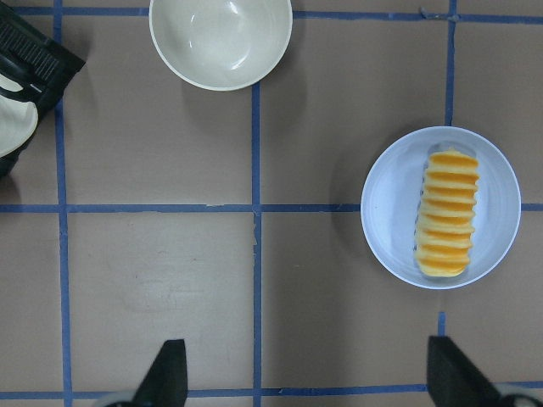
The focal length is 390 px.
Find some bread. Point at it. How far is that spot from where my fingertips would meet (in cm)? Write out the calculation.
Where the fingertips would meet: pixel (304, 346), depth ≈ 16.0 cm
Bread: pixel (444, 231), depth ≈ 46.1 cm
Ahead = object depth - fingertip depth = 46.1 - 16.0 = 30.1 cm
Right of the fingertips ≈ 18.7 cm
Down from the fingertips ≈ -2.7 cm
Distance = sqrt(ahead^2 + right^2 + down^2) = sqrt(30.1^2 + 18.7^2 + (-2.7)^2) = 35.5 cm
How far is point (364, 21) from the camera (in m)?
0.49
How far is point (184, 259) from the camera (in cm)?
49.6
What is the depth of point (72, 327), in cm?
49.5
